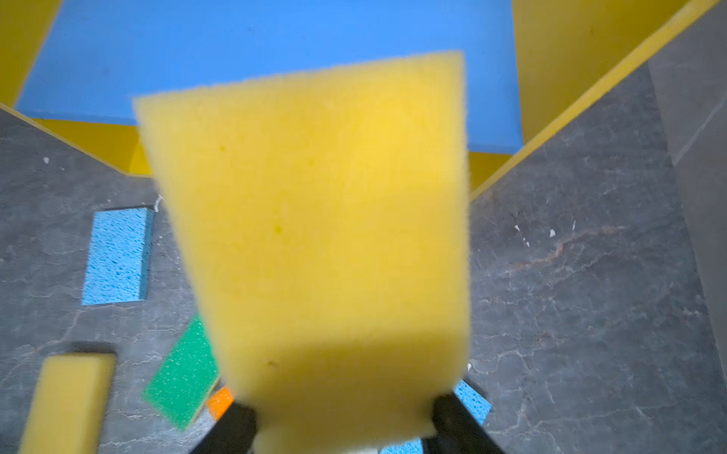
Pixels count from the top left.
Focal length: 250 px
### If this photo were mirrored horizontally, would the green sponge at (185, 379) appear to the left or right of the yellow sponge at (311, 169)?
Right

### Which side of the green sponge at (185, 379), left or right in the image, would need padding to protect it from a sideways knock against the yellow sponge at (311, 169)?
Right

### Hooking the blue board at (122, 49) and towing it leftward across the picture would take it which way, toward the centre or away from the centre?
Away from the centre

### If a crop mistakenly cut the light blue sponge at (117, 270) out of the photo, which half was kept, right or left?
Right

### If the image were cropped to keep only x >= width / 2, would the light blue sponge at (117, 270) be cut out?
Yes

